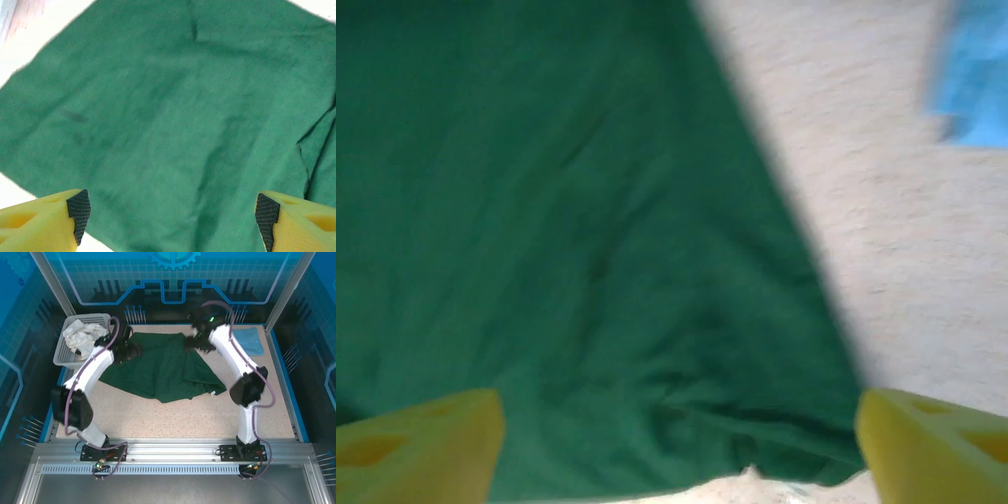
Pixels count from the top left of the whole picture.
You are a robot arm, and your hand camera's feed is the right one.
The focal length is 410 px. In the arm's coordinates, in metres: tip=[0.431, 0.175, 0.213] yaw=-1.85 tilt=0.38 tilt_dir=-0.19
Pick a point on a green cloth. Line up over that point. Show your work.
Green cloth: pixel (568, 210)
Where the gripper would land: (688, 286)
Error right in the image ≈ -0.079 m
Error up in the image ≈ 0.052 m
Image right, in the arm's axes = (cos(yaw), sin(yaw)) = (cos(-1.85), sin(-1.85)) = (-0.276, -0.961)
Image up, in the arm's axes = (-sin(yaw), cos(yaw)) = (0.961, -0.276)
Move = error right × image right + error up × image up = -0.079 × (-0.276, -0.961) + 0.052 × (0.961, -0.276) = (0.072, 0.062) m
Target = tip + move = (0.431, 0.175) + (0.072, 0.062) = (0.503, 0.237) m
Length of the move = √(0.072² + 0.062²) = 0.095 m
Lined up before moving (within 0.02 m)? 0.095 ≥ 0.02, so no
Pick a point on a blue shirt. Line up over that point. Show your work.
Blue shirt: pixel (976, 73)
Where the gripper would land: (688, 286)
Error right in the image ≈ 0.175 m
Error up in the image ≈ 0.129 m
Image right, in the arm's axes = (cos(yaw), sin(yaw)) = (cos(-1.85), sin(-1.85)) = (-0.276, -0.961)
Image up, in the arm's axes = (-sin(yaw), cos(yaw)) = (0.961, -0.276)
Move = error right × image right + error up × image up = 0.175 × (-0.276, -0.961) + 0.129 × (0.961, -0.276) = (0.076, -0.204) m
Target = tip + move = (0.431, 0.175) + (0.076, -0.204) = (0.507, -0.029) m
Length of the move = √(0.076² + (-0.204)²) = 0.218 m
Lined up before moving (within 0.02 m)? 0.218 ≥ 0.02, so no
